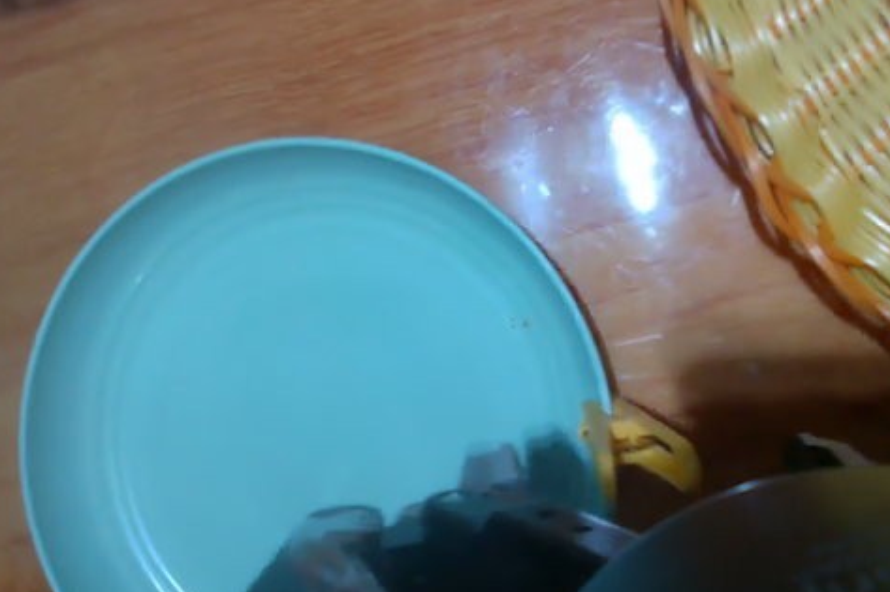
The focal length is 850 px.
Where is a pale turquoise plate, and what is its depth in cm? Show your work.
Position in the image: (313, 329)
Opposite edges: (21, 425), (566, 292)
Apparent size = √((566 − 21)² + (425 − 292)²) = 561 px
True size ≈ 19.0 cm
Distance = focal length × true size / apparent size = 850 × 19.0 / 561 = 28.8 cm
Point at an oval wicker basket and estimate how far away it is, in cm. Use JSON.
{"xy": [883, 40], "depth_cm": 25.3}
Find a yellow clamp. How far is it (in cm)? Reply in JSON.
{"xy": [631, 440], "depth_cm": 23.4}
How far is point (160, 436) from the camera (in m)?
0.30
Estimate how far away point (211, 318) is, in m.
0.30
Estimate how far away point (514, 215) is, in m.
0.28
